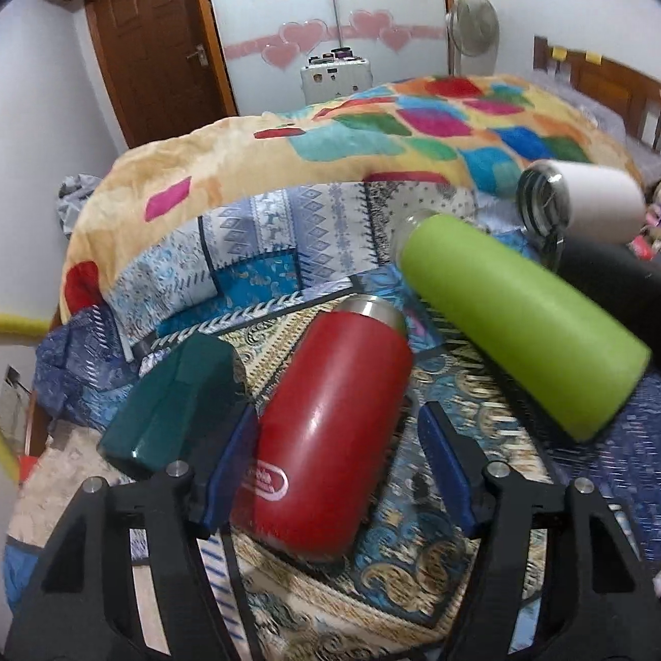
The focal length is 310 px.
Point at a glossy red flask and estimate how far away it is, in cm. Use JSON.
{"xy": [328, 423], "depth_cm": 11.4}
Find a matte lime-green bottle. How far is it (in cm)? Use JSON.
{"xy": [548, 336], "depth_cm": 12.6}
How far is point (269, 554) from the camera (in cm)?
12.7
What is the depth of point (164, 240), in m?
0.371
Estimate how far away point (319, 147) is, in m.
0.420
